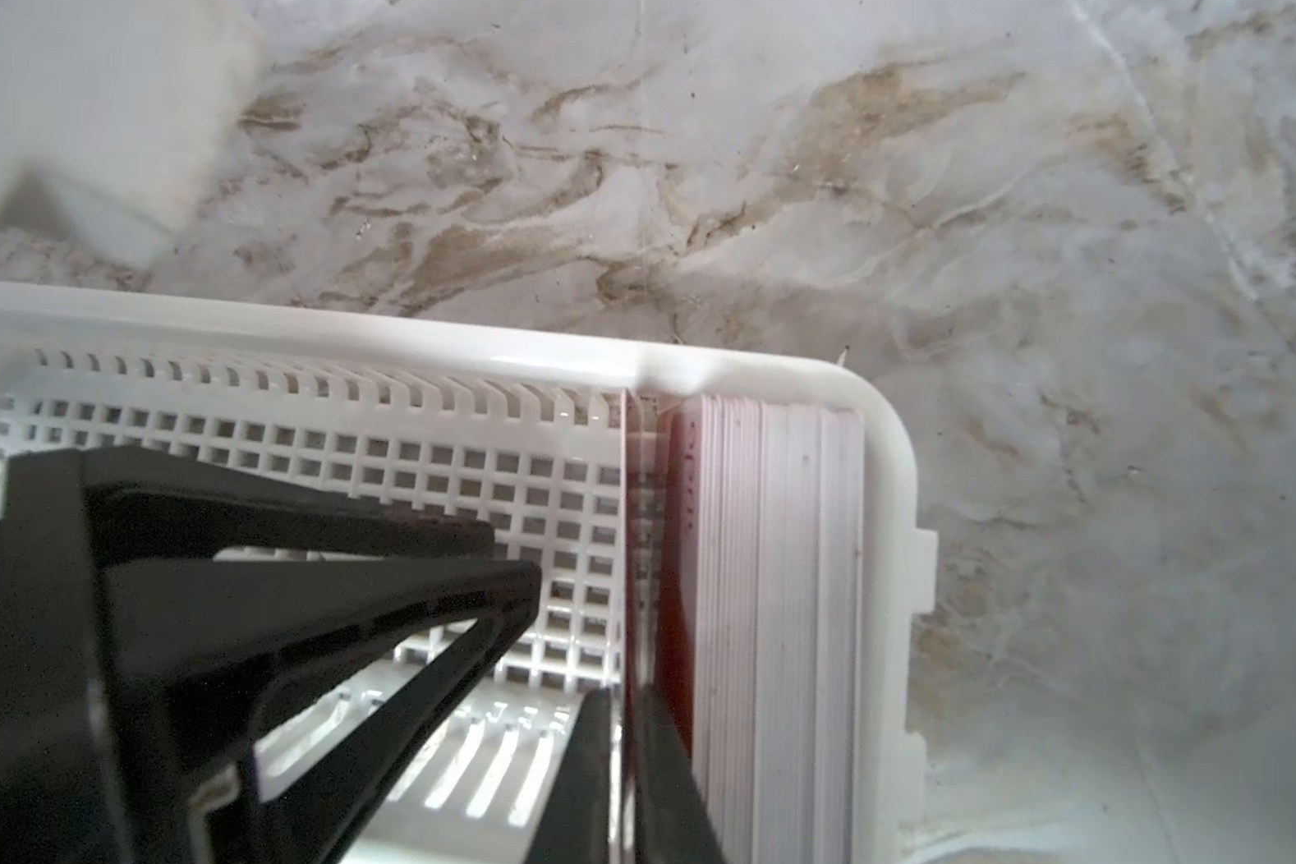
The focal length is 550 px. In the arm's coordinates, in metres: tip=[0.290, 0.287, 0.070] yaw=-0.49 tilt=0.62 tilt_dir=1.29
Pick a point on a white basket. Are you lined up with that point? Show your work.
White basket: pixel (467, 420)
Going straight down, the gripper lands at: (646, 637)
Error right in the picture ≈ -0.049 m
Error up in the picture ≈ 0.054 m
Picture right, in the arm's axes = (cos(yaw), sin(yaw)) = (cos(-0.49), sin(-0.49)) = (0.882, -0.471)
Picture up, in the arm's axes = (-sin(yaw), cos(yaw)) = (0.471, 0.882)
Move = error right × picture right + error up × picture up = -0.049 × (0.882, -0.471) + 0.054 × (0.471, 0.882) = (-0.018, 0.071) m
New position = tip + move = (0.290, 0.287) + (-0.018, 0.071) = (0.272, 0.358) m
Length of the move = √((-0.018)² + 0.071²) = 0.073 m
Lined up (within 0.02 m)? 0.073 ≥ 0.02, so no
